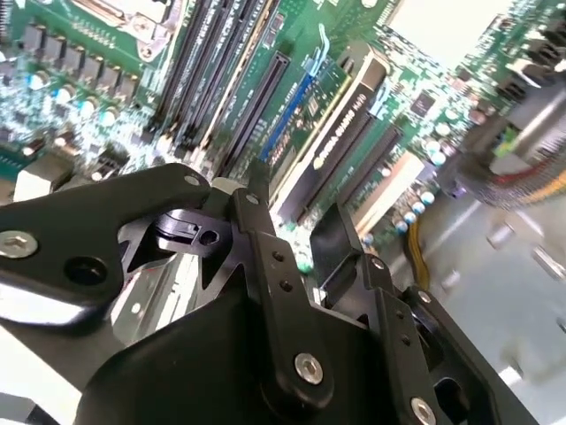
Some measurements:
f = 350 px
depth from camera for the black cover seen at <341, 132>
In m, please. 0.150 metres
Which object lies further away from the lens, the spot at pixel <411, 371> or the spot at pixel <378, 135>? the spot at pixel <378, 135>
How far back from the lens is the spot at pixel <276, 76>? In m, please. 0.198 metres
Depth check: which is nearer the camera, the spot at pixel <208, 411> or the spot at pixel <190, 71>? the spot at pixel <208, 411>
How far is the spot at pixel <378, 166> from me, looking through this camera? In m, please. 0.228 metres
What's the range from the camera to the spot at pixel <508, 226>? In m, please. 0.189 metres
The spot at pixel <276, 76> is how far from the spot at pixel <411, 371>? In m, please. 0.169 metres
